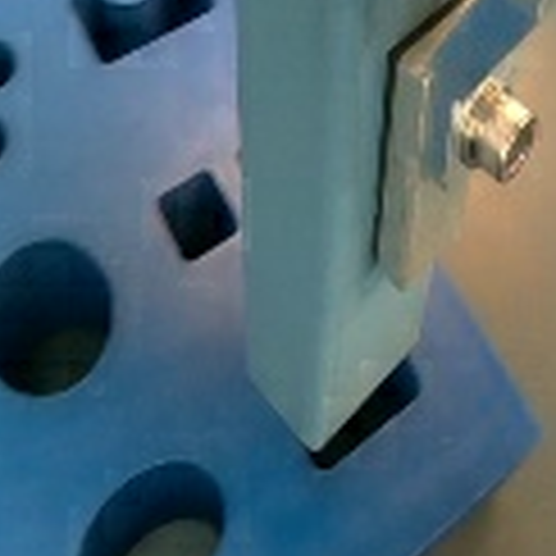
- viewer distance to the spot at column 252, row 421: 22 cm
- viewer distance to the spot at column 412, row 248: 14 cm
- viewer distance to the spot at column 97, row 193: 25 cm
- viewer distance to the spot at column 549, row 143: 34 cm
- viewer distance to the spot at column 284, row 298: 16 cm
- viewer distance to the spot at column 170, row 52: 28 cm
